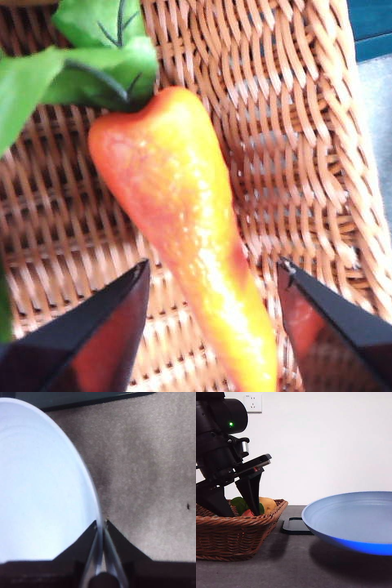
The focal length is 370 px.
**Question:** Is it a move to the right to line the TCP up with the carrot @ column 180, row 221?
**Answer:** No.

**Question:** Give me the depth of the carrot @ column 180, row 221. Report lengths in cm. A rough figure will do.
**Answer:** 12

